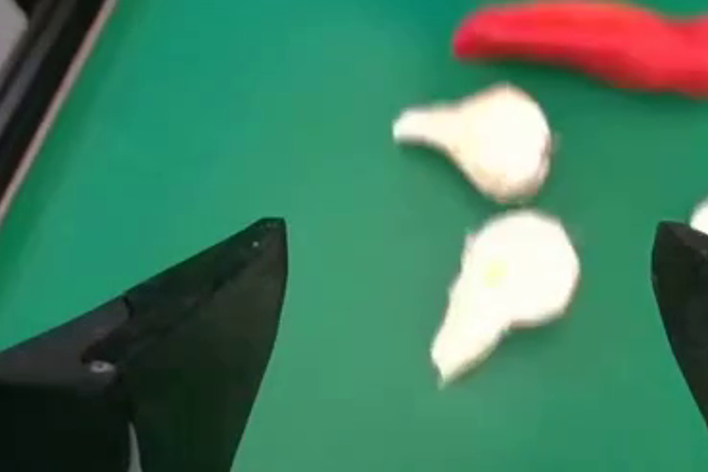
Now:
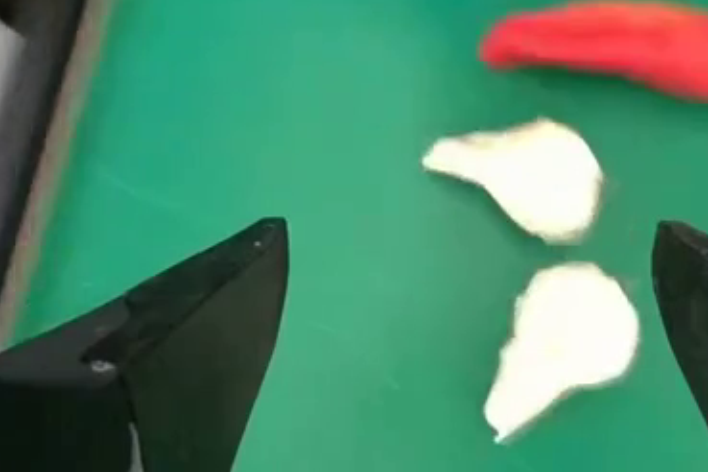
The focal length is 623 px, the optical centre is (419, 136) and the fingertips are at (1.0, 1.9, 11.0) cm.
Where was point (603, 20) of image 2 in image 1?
[562, 14]
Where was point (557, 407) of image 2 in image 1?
[498, 345]
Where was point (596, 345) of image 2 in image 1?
[537, 281]
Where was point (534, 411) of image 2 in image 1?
[476, 350]
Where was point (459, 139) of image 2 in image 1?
[426, 105]
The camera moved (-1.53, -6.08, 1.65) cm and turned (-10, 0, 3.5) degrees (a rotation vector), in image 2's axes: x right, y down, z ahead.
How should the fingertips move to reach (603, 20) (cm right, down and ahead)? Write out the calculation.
Match in image 1: (562, 14)
Lens distortion: small
Without the rotation = (562, 14) rotated by (10, 0, -3.5) degrees = (558, -113)
Parallax in y = -113 - 20 = -133 px
Pixels from centre = -113 - 136 = -249 px
Depth = (focal length * move down - pixels from centre * move ahead) / parallax = (623 * (-6.08) - (-249) * 1.65) / (-133) = (-3787.84 - (-410.85)) / (-133) = -3376.99 / (-133) = 25.4 cm
Right of the camera = (x - centre x) * depth / focal length = (603 - 419) * 25.4 / 623 = 7.5 cm
Down from the camera = (y - centre y) * depth / focal length = (20 - 136) * 25.4 / 623 = -4.7 cm
Offset = (right, down, depth) - fingertips = (7.5, -4.7, 25.4) - (1.0, 1.9, 11.0) = (6.5, -6.6, 14.4) cm
Would closing now pinch that exact spot? no
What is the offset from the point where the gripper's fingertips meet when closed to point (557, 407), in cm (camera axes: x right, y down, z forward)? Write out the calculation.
Match in image 1: (498, 345)
Lens distortion: small
Without the rotation = (498, 345) rotated by (10, 0, -3.5) degrees = (504, 225)
Parallax in y = 225 - 407 = -182 px
Pixels from centre = 225 - 136 = 89 px
Depth = (focal length * move down - pixels from centre * move ahead) / parallax = (623 * (-6.08) - 89 * 1.65) / (-182) = (-3787.84 - 146.85) / (-182) = -3934.69 / (-182) = 21.6 cm
Right of the camera = (x - centre x) * depth / focal length = (557 - 419) * 21.6 / 623 = 4.8 cm
Down from the camera = (y - centre y) * depth / focal length = (407 - 136) * 21.6 / 623 = 9.4 cm
Offset = (right, down, depth) - fingertips = (4.8, 9.4, 21.6) - (1.0, 1.9, 11.0) = (3.8, 7.5, 10.6) cm
Would closing now pinch that exact spot? no
